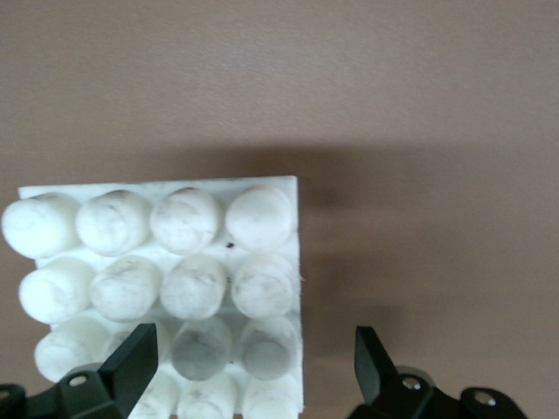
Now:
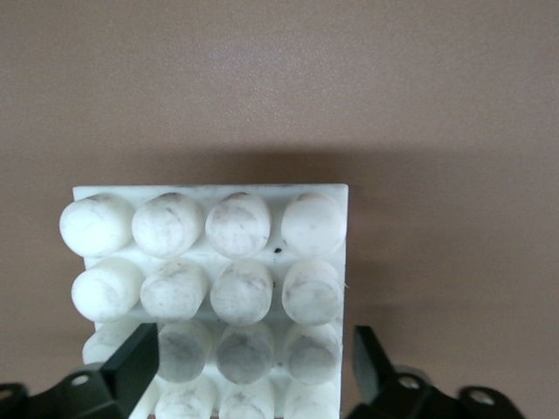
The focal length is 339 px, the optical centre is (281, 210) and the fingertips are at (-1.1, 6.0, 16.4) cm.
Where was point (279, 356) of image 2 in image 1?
[235, 352]
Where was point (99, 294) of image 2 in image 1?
[46, 295]
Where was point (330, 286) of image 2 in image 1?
[278, 279]
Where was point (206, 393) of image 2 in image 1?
[165, 391]
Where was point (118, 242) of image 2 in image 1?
[64, 241]
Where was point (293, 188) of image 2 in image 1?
[241, 182]
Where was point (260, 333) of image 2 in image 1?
[214, 329]
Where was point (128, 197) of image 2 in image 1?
[76, 196]
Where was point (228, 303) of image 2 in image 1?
[177, 299]
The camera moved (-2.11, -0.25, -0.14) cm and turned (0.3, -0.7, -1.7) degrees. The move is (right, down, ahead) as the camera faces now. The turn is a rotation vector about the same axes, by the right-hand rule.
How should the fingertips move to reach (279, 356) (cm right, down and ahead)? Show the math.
Same point in image 1: (235, 352)
Lens distortion: small
Without the rotation = (235, 352) rotated by (-0.3, 0.7, 1.7) degrees = (235, 352)
Parallax in x = 235 − 279 = -44 px
Pixels from centre = 235 − 281 = -46 px
Depth = (focal length × move right − pixels from centre × move ahead) ÷ parallax = (339 × (-2.11) − (-46) × (-0.14)) ÷ (-44) = (-715.29 − 6.44) ÷ (-44) = -721.73 ÷ (-44) = 16.4 cm
Right of the camera = (x − centre x) × depth ÷ focal length = (279 − 281) × 16.4 ÷ 339 = -0.1 cm
Down from the camera = (y − centre y) × depth ÷ focal length = (356 − 210) × 16.4 ÷ 339 = 7.1 cm
From the fingertips = (right, down, depth) − fingertips = (-0.1, 7.1, 16.4) − (-1.1, 6.0, 16.4) = (1.0, 1.1, 0.0) cm
If I closed now, would that point be between the fingertips? maybe
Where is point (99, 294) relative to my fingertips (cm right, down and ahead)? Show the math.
Same point in image 1: (46, 295)
Lens distortion: small
Without the rotation = (46, 295) rotated by (-0.3, 0.7, 1.7) degrees = (49, 289)
Parallax in x = 49 − 99 = -50 px
Pixels from centre = 49 − 281 = -232 px
Depth = (focal length × move right − pixels from centre × move ahead) ÷ parallax = (339 × (-2.11) − (-232) × (-0.14)) ÷ (-50) = (-715.29 − 32.48) ÷ (-50) = -747.77 ÷ (-50) = 15.0 cm
Right of the camera = (x − centre x) × depth ÷ focal length = (99 − 281) × 15.0 ÷ 339 = -8.1 cm
Down from the camera = (y − centre y) × depth ÷ focal length = (294 − 210) × 15.0 ÷ 339 = 3.7 cm
From the fingertips = (right, down, depth) − fingertips = (-8.1, 3.7, 15.0) − (-1.1, 6.0, 16.4) = (-7.0, -2.3, -1.4) cm
If I closed now, would that point be between the fingertips? no
